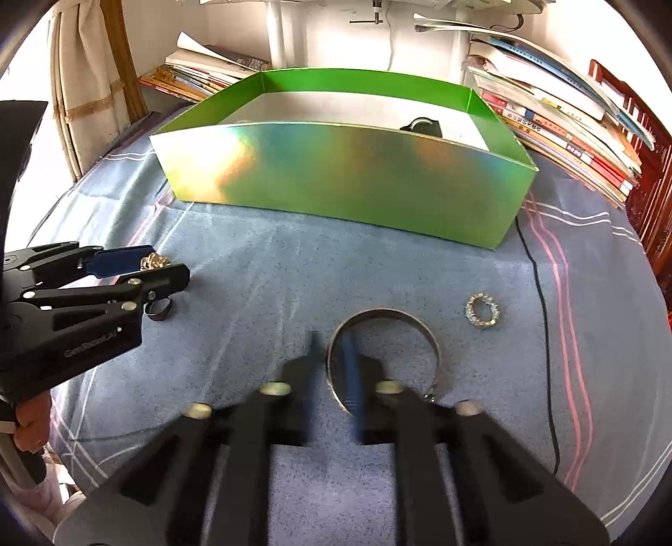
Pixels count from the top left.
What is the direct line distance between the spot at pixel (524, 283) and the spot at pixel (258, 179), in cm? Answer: 20.1
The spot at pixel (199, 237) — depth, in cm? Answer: 17.9
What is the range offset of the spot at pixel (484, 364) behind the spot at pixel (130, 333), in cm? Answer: 3.8
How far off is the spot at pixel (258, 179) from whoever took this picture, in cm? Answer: 16.6
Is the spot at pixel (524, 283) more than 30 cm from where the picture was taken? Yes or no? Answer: no
